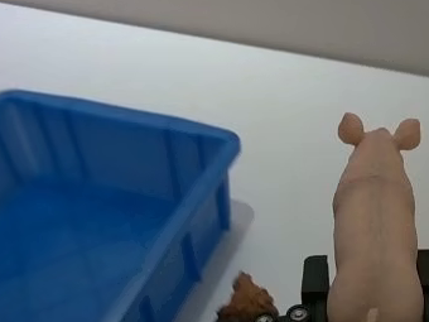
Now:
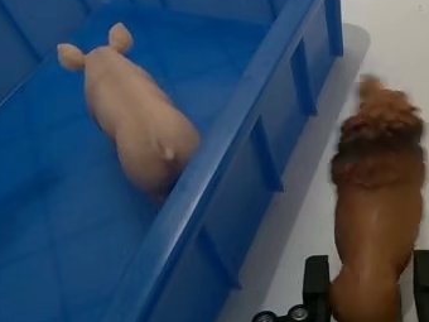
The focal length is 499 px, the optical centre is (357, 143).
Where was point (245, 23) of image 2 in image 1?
[154, 199]
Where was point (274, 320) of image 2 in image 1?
on the gripper
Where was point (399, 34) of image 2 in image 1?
[277, 212]
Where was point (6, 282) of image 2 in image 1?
out of view
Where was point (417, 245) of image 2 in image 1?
out of view
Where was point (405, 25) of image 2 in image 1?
[284, 204]
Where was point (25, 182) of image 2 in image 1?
out of view
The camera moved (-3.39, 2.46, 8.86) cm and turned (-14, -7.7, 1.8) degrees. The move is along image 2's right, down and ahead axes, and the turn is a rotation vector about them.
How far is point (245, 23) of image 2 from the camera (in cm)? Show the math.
Same point in image 1: (154, 199)
Lens distortion: small
With the camera's turn undone = (154, 199) rotated by (14, 7.7, -1.8) degrees = (228, 82)
Parallax in y = 82 - 23 = 59 px
Pixels from centre = 82 - 143 = -61 px
Depth = (focal length · move down - pixels from centre · move ahead) / parallax = (499 · 2.46 - (-61) · 8.86) / 59 = (1227.54 - (-540.46)) / 59 = 1768 / 59 = 30.0 cm
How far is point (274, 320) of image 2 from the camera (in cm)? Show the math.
Same point in image 1: it moves with the camera, so can't triangulate
Depth ≈ 14.3 cm
